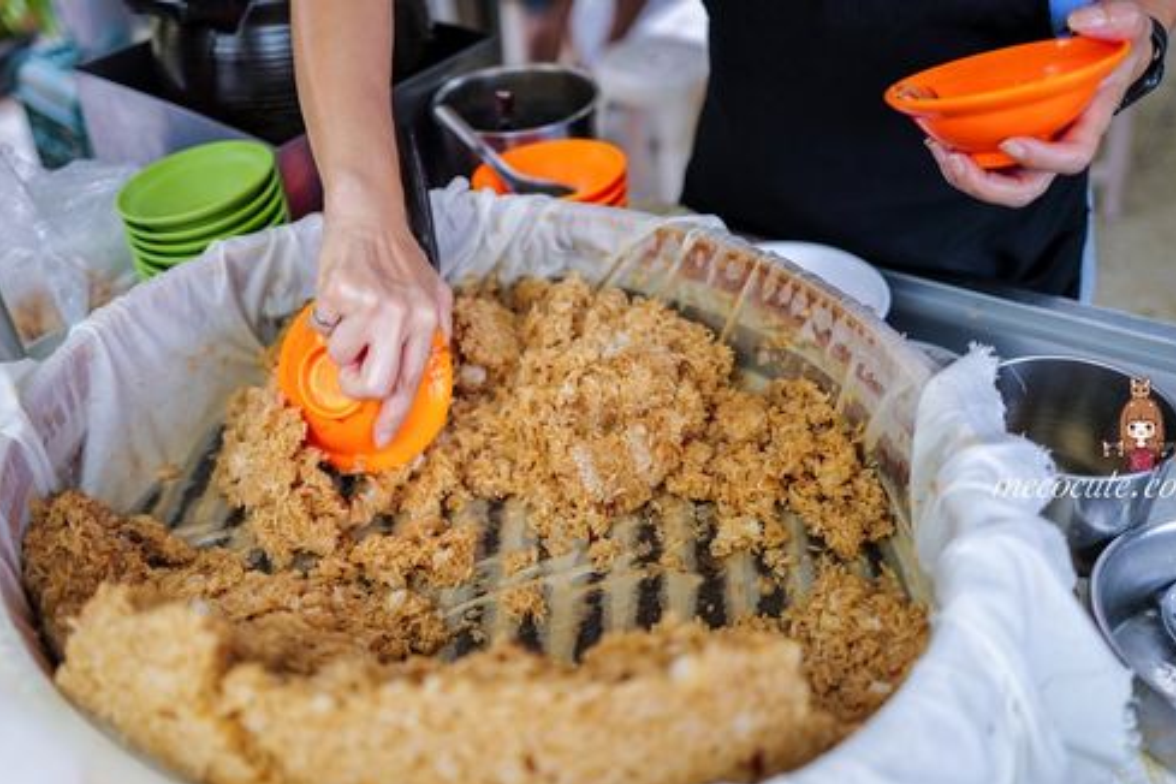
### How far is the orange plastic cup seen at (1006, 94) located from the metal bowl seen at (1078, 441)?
23.8 cm.

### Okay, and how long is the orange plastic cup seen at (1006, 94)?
13.9 cm.

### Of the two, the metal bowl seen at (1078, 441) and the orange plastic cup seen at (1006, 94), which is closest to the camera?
The orange plastic cup.

